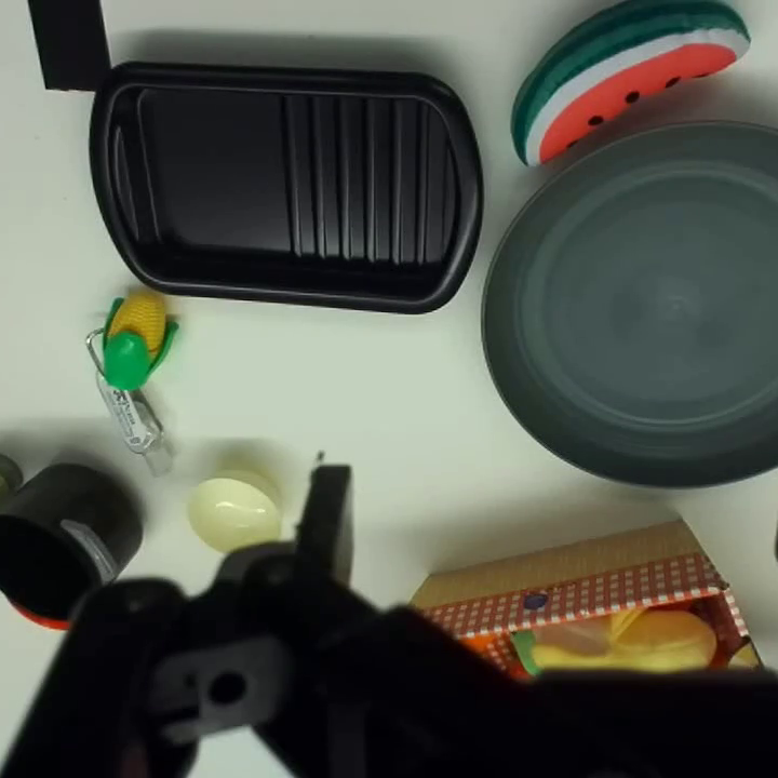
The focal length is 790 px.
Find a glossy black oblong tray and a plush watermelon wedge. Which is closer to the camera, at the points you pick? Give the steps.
Glossy black oblong tray: pixel (289, 179), depth: about 52.8 cm
Plush watermelon wedge: pixel (653, 44), depth: about 40.9 cm
Comparison: 40.9 < 52.8
Answer: plush watermelon wedge
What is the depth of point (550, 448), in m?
0.56
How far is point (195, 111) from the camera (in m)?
0.51
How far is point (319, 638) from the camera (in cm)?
9.7
